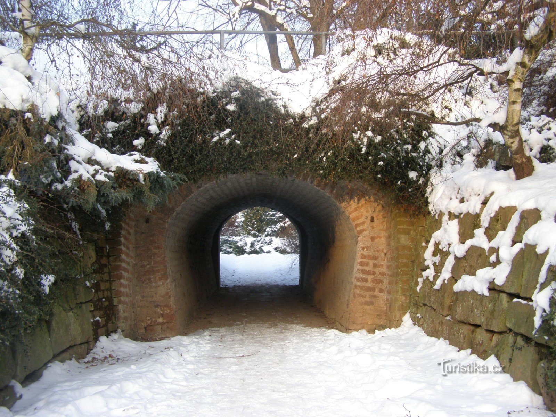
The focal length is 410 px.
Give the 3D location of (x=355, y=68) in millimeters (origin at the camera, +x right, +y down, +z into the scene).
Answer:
(959, -1739, 5074)

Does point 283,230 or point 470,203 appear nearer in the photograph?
point 470,203

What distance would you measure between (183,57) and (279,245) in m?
20.4

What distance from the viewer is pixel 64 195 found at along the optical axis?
4.36 m

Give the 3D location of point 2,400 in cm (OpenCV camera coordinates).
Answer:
(-225, 156, 334)

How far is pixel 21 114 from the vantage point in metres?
4.12

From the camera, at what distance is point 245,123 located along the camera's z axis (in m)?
6.15

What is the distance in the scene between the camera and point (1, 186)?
3.54 metres

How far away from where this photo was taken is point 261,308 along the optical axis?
9727 millimetres

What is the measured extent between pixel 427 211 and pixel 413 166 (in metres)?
0.74

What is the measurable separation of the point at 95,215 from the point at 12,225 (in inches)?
82.0

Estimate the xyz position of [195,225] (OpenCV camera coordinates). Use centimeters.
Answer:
(-182, 37, 905)

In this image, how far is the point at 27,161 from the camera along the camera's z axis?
4004 mm

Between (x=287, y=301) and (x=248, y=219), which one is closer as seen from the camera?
(x=287, y=301)

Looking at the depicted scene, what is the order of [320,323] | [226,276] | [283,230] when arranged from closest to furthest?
[320,323], [226,276], [283,230]

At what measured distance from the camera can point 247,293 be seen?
1270 cm

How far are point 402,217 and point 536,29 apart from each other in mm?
3251

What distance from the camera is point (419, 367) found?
452cm

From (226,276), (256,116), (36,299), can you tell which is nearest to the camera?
(36,299)

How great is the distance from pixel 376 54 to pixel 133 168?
3555 mm

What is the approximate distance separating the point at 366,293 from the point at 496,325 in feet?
8.85

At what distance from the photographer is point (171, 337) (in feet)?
21.2

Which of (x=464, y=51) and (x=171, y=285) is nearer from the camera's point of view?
(x=464, y=51)
